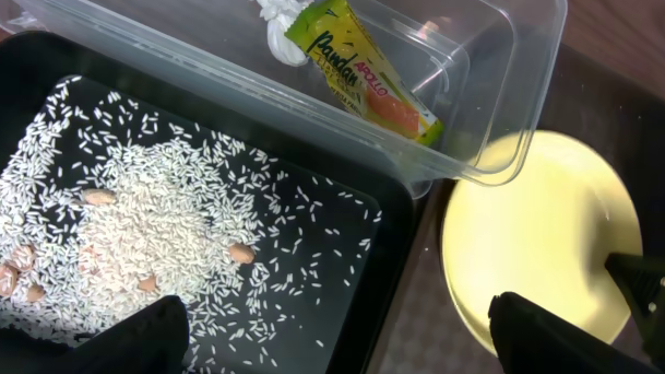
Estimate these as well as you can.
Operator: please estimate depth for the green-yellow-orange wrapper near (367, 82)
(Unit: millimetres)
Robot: About 257 millimetres.
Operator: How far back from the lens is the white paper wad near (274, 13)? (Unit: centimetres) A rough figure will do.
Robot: About 25 centimetres.
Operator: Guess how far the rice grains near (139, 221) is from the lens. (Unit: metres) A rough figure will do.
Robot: About 0.24 metres.
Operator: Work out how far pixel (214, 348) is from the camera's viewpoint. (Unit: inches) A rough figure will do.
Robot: About 10 inches.
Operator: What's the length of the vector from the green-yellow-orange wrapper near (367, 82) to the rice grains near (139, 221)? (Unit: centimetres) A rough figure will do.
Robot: About 19 centimetres.
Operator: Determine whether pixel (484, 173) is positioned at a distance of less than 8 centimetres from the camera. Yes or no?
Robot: No.
